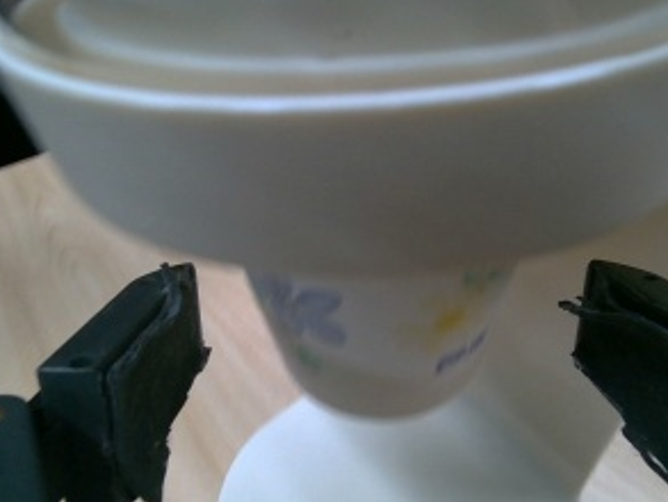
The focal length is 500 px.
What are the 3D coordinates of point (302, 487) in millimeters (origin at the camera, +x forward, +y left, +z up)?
(190, 12, -91)

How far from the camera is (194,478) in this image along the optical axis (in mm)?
207

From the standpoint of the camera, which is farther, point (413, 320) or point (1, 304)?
point (1, 304)

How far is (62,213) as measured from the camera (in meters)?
0.360

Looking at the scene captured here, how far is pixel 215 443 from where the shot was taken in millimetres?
218

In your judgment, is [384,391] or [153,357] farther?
[384,391]

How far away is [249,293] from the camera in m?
0.286

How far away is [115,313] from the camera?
0.249 feet

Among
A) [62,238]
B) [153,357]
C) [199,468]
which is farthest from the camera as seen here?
[62,238]

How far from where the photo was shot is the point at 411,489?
18.5 cm

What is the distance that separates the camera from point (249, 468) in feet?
0.649

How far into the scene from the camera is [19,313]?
0.943 ft

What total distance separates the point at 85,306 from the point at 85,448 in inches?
9.87

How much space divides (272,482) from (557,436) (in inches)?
4.23

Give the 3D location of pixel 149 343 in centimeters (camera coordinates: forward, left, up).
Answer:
(7.2, 2.6, -1.3)

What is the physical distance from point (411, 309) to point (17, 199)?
0.391 metres

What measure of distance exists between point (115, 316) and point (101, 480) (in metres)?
0.023

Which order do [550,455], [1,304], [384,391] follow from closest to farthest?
[384,391] → [550,455] → [1,304]

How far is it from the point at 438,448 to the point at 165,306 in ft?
0.493

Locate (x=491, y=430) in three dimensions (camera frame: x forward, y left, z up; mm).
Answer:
(187, -60, -68)

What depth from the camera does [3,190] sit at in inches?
15.36

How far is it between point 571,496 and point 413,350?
132 mm

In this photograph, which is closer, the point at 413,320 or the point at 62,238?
the point at 413,320
